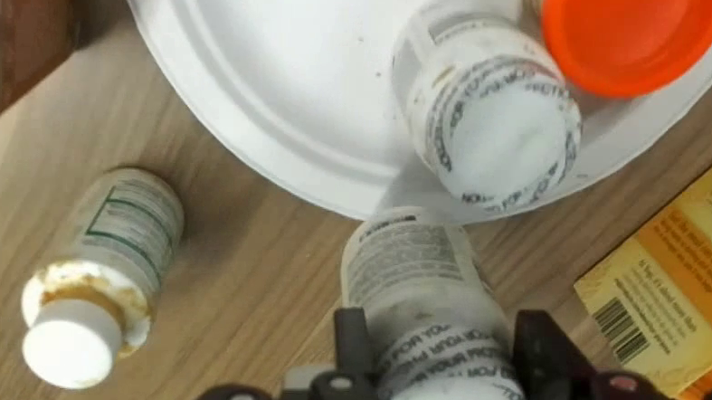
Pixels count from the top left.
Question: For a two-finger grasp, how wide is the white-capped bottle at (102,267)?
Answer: 3.5 cm

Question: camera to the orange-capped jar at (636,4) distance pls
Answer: 18.6 cm

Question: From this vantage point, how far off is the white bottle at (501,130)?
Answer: 17.4 cm

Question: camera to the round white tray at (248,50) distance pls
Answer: 23.6 cm

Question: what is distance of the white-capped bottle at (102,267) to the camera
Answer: 20.8 cm

